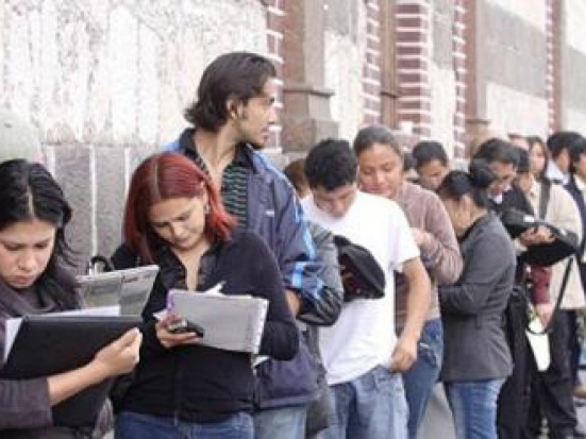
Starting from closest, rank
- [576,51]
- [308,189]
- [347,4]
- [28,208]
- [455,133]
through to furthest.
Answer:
1. [28,208]
2. [308,189]
3. [347,4]
4. [455,133]
5. [576,51]

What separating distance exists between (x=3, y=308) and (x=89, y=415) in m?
0.36

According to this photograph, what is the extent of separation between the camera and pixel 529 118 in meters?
24.0

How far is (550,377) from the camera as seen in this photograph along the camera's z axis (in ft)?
39.6

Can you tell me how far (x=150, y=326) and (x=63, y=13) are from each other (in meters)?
2.81

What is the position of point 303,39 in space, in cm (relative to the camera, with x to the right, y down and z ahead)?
(7, -115, 1320)

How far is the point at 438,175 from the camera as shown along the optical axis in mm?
11796

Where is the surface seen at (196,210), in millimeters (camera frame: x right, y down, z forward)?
(-283, -25, 5996)

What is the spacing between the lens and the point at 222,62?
22.2ft

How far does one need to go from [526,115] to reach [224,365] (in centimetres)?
1811

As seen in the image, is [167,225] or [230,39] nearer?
[167,225]

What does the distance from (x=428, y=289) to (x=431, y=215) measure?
2.57ft

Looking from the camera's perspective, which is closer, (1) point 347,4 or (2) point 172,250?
(2) point 172,250

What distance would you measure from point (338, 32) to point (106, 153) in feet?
19.0

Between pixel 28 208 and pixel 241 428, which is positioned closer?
pixel 28 208

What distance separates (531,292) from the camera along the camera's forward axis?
1155 cm

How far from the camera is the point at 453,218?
995 cm

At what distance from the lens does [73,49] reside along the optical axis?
8478 millimetres

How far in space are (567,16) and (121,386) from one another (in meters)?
22.1

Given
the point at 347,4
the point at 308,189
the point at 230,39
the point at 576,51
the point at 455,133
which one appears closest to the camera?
the point at 308,189

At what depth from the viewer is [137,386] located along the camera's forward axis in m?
6.04

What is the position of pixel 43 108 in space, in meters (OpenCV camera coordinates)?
(-0.99, -0.44, 8.16)

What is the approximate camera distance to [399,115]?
695 inches
